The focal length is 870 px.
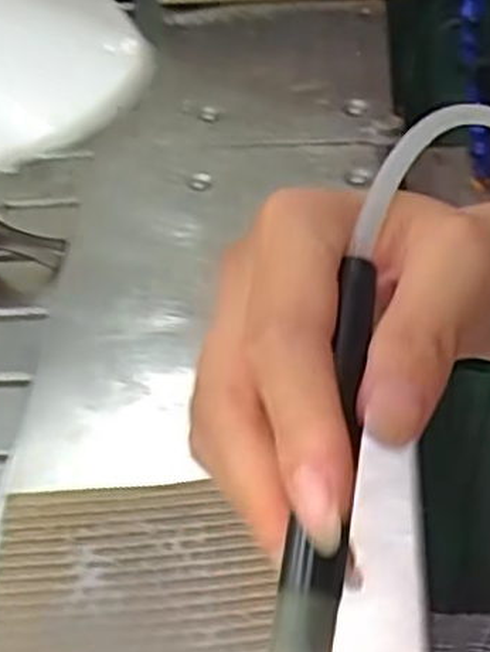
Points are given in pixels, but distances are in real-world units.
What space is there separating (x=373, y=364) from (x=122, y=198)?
20.26 inches

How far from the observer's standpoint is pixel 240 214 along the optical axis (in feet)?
2.205

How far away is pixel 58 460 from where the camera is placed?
54.2 cm

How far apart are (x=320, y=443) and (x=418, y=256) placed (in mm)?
61

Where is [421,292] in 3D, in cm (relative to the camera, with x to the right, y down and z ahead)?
(4.2, -0.8, 20.6)

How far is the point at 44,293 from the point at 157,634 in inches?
13.41

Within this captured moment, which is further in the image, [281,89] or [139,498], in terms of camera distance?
[281,89]

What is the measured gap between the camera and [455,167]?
30.00 inches

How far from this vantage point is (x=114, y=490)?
514 millimetres

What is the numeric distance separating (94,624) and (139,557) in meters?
0.043

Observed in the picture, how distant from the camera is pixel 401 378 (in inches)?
7.68

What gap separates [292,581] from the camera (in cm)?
18.0

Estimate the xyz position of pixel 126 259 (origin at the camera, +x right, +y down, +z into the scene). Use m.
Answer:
(-0.083, -0.046, 0.641)

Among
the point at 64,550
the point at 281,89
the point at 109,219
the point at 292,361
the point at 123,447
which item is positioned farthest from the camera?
the point at 281,89

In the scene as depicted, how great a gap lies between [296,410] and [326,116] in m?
0.597

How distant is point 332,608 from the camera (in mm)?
175

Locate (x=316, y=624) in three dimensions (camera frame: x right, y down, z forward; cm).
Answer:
(1.5, 6.1, 17.4)

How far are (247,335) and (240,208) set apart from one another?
0.484 m

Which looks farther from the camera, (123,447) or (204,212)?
(204,212)

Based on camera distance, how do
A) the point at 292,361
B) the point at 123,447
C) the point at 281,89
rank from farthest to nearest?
the point at 281,89 → the point at 123,447 → the point at 292,361

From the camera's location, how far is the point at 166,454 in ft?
1.742

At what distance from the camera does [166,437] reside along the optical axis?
1.761 feet

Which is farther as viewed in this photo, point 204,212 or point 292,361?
point 204,212
